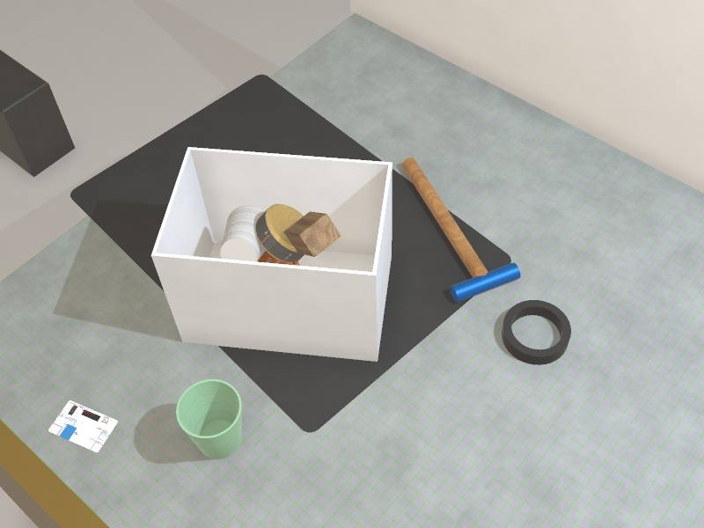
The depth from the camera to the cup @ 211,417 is 4.0 feet.
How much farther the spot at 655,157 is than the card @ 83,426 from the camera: 0.8 feet.
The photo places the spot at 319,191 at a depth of 4.3 feet.
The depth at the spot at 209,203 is 4.5 feet.
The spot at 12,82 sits 7.5 feet from the camera.
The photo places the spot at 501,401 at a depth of 4.1 feet.
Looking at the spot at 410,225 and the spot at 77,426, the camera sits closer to the spot at 77,426.
